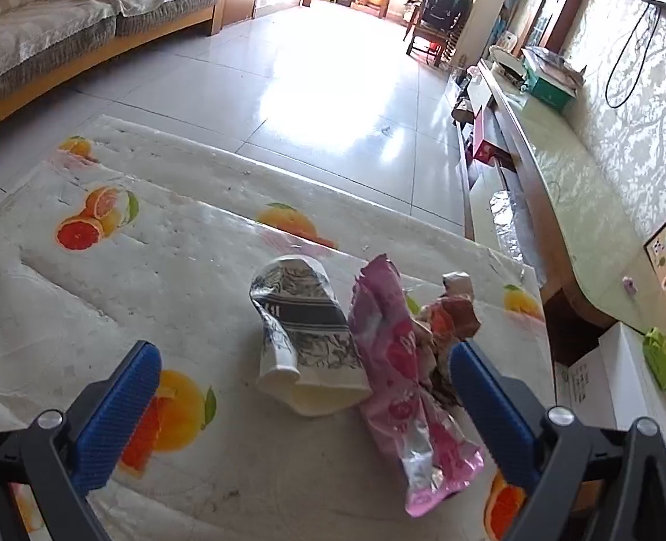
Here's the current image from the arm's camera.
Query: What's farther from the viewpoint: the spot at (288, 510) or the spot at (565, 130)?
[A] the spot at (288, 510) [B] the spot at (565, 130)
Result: B
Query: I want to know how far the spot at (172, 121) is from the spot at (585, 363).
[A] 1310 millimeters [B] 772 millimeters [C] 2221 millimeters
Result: A
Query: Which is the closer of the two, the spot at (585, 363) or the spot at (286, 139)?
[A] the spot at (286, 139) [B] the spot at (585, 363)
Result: B
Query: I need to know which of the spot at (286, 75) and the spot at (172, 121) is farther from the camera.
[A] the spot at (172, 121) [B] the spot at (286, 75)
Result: B
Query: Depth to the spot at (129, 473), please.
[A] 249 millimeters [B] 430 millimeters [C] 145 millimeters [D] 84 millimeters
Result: C
